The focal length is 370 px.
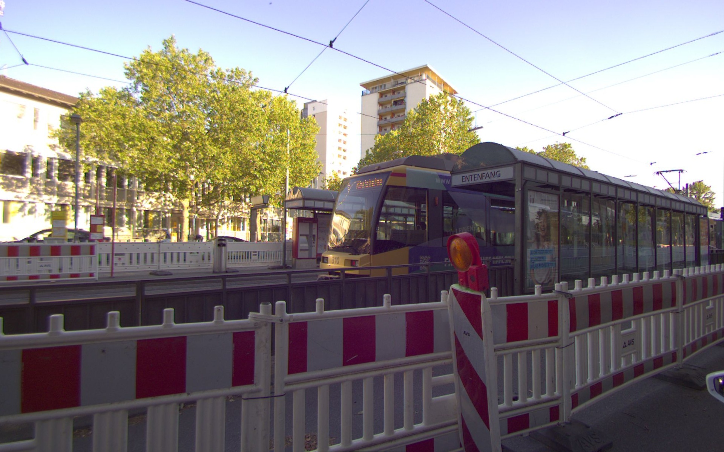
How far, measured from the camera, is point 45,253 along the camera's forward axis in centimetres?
934

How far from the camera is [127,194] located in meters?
36.9

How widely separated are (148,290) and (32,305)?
7.32 ft

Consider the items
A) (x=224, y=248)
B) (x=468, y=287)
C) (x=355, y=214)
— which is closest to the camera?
(x=468, y=287)

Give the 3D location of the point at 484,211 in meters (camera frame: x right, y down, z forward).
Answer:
(3.09, -0.44, 9.58)

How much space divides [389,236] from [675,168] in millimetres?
22818

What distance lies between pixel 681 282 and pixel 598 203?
29.9 ft

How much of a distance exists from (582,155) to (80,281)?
7792cm

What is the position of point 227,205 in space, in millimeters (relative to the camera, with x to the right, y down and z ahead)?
(-17653, -2829, 47719)

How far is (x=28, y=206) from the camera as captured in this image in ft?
100

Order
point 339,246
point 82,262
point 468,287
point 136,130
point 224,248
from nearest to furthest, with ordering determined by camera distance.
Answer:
point 468,287 < point 339,246 < point 82,262 < point 224,248 < point 136,130

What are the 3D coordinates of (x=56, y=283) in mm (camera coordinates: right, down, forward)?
(-2431, 412, 2925)

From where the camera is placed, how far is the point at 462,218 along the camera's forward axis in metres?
9.13

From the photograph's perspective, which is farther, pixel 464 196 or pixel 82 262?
pixel 82 262

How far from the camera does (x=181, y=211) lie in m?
34.2

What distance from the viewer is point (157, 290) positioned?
929 centimetres

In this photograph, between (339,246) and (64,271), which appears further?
(64,271)

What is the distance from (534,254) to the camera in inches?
274

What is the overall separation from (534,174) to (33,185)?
38508 millimetres

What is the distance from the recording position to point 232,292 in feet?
29.7

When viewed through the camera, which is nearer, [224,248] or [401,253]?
[401,253]

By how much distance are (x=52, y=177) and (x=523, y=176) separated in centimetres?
3859

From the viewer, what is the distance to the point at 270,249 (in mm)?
14754
